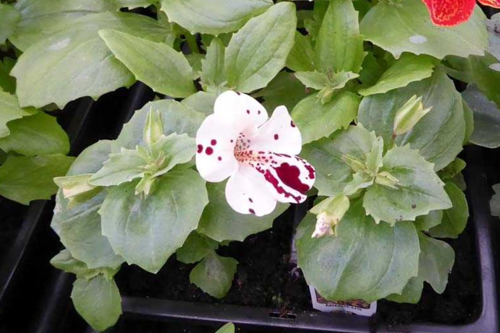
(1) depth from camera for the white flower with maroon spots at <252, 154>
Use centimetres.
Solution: 28.2 cm, roughly.
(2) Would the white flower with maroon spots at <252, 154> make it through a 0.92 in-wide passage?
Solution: no
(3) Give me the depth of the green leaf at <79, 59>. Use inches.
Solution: About 13.0 in.
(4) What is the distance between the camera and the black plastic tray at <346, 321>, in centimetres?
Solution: 33.3 cm.
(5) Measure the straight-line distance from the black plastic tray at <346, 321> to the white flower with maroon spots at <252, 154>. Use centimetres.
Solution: The distance is about 9.0 cm.
